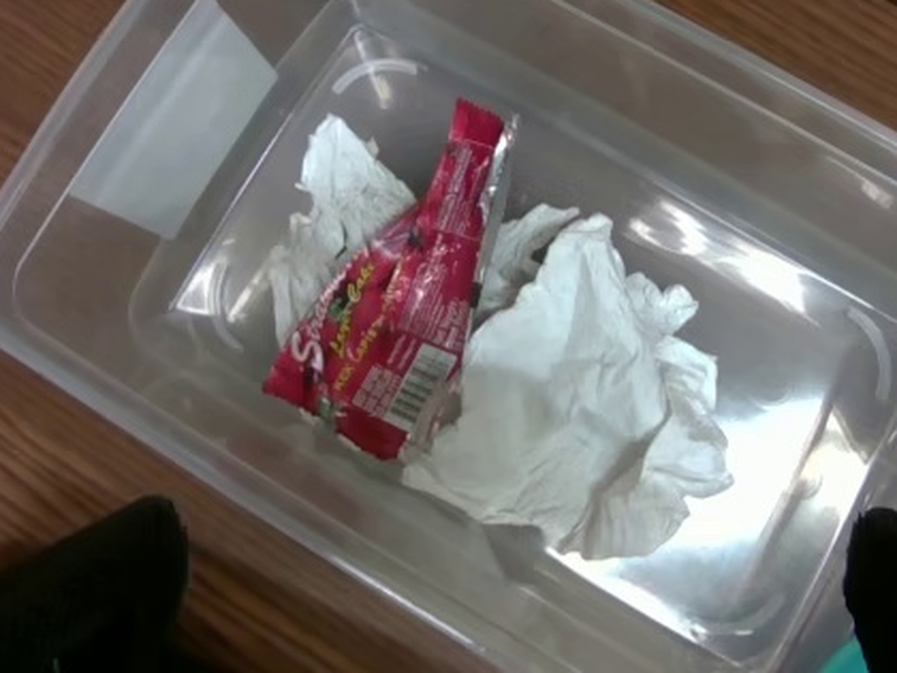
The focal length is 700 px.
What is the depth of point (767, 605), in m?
0.278
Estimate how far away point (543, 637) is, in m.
0.263
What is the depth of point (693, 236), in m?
0.301
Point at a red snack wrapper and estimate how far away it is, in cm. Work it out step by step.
Location: (372, 355)
Edge pixels: (333, 424), (508, 135)
Apparent size = √((508 - 333)² + (424 - 135)²) = 338 px
Real size ≈ 12.6 cm
Depth = focal length × real size / apparent size = 700 × 12.6 / 338 = 26.1 cm
